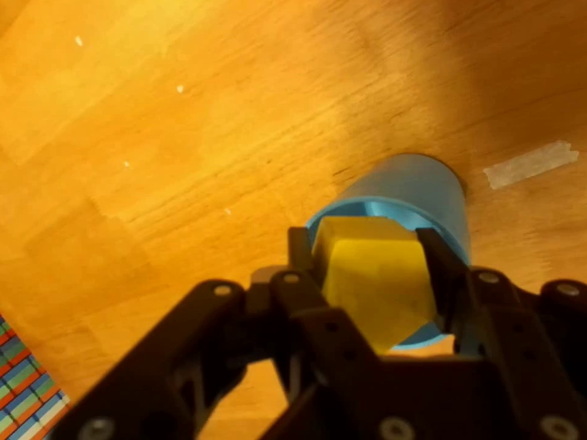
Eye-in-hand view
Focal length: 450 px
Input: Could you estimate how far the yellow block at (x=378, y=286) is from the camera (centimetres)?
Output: 14
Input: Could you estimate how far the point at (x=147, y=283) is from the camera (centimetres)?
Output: 43
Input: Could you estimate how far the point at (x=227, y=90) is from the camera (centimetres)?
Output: 31
